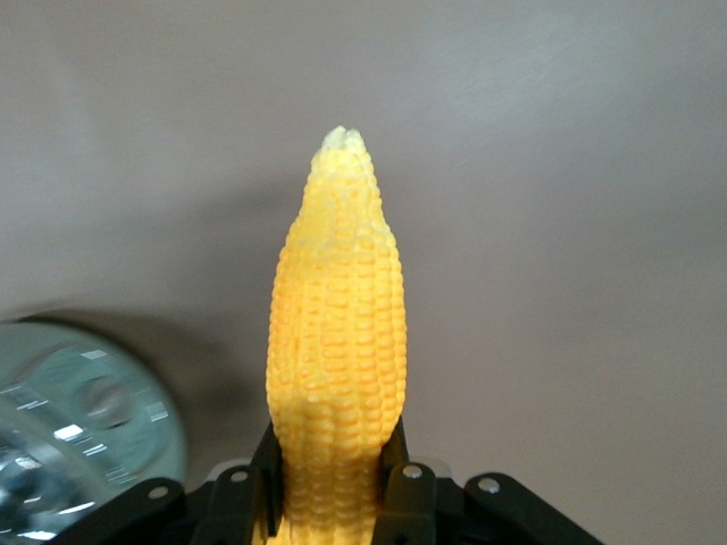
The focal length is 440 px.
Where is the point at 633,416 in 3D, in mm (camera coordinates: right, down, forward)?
(253, 135, 413)

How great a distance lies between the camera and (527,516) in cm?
9.6

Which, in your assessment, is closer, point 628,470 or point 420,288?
point 420,288

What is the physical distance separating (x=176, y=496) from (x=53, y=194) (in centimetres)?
35.9

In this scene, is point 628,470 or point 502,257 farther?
point 628,470

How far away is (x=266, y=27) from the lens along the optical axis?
0.325 m

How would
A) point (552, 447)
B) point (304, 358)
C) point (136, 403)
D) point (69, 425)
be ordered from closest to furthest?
point (304, 358) → point (69, 425) → point (136, 403) → point (552, 447)

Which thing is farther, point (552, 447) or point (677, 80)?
point (552, 447)

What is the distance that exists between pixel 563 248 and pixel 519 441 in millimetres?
194

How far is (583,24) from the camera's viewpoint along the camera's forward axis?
1.041ft

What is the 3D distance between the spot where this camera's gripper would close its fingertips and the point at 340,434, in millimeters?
44

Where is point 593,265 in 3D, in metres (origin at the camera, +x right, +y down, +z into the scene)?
(0.193, -0.008, 0.371)

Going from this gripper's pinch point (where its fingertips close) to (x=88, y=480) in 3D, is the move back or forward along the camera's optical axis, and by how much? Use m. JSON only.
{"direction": "forward", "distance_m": 0.141}

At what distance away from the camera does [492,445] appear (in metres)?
0.428

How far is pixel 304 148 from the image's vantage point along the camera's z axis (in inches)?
13.78

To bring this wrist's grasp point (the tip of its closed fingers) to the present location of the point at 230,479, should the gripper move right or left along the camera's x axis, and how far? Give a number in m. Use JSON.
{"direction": "left", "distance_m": 0.025}

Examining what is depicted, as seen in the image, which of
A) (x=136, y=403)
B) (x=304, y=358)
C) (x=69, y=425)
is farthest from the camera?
(x=136, y=403)

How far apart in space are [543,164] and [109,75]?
1.137 feet

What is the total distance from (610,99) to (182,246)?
1.196 ft

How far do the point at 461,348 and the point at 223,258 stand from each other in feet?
0.740

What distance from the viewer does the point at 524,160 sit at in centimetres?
34.8

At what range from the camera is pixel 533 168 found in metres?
0.349

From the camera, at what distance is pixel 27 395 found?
0.306 m

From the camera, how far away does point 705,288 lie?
37.4 cm

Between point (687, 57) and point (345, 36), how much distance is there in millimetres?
253

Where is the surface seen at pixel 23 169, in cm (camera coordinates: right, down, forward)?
(-28.5, -8.7, 36.1)

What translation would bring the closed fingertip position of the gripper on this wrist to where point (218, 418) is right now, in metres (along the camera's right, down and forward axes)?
(-0.134, 0.081, 0.265)
